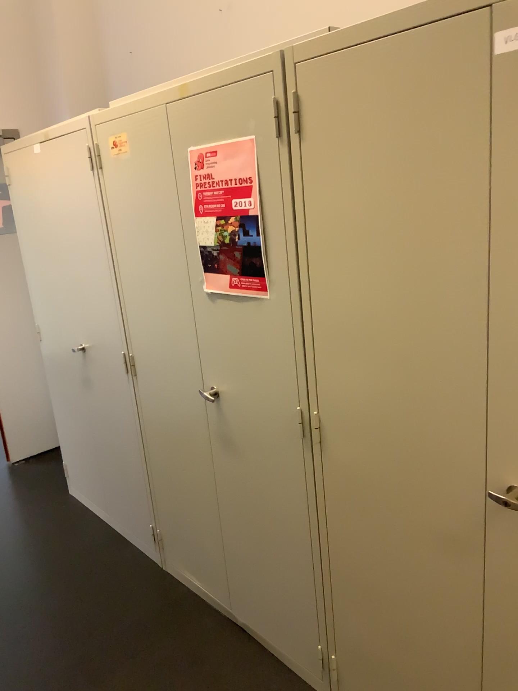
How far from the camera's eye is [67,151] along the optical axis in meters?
2.31

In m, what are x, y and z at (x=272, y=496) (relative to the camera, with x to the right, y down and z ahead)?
(0.05, 0.50, 1.80)

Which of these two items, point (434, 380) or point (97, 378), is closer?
point (434, 380)

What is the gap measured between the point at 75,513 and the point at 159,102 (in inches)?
86.7

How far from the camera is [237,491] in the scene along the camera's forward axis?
195 centimetres

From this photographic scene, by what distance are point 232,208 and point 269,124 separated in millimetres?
266

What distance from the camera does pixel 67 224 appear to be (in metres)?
2.47

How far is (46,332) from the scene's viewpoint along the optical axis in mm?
2992

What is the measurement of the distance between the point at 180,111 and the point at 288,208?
0.52 m

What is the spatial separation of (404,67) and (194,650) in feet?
6.45

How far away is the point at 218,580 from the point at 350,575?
2.52ft

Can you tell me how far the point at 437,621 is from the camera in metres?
1.39

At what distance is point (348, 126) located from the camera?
125 centimetres

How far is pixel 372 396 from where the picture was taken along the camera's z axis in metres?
1.38

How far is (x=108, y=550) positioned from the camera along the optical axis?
2.70 m

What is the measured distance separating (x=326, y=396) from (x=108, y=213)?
118 cm

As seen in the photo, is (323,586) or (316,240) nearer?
(316,240)

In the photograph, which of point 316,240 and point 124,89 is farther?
point 124,89

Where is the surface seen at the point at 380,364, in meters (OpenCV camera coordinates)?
(0.29, 0.06, 1.34)

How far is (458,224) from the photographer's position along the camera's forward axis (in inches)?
43.4

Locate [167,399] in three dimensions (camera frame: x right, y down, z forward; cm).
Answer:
(-34, 23, 216)

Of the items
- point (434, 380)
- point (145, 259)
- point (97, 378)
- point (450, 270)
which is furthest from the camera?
point (97, 378)

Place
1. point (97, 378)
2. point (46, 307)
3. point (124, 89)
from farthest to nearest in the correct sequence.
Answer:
point (124, 89), point (46, 307), point (97, 378)
